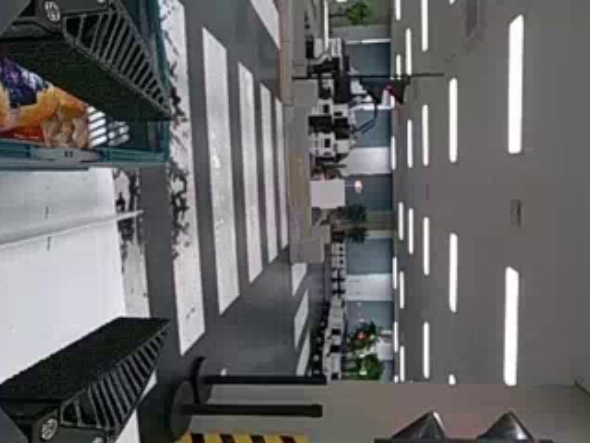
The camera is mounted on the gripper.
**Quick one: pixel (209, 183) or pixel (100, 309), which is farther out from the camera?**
Pixel (209, 183).

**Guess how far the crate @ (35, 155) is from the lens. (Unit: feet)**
0.9 feet.

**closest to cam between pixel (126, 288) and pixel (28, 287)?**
Pixel (28, 287).

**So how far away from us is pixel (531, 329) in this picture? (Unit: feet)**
11.6 feet.

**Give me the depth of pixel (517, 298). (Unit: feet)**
12.6 feet.

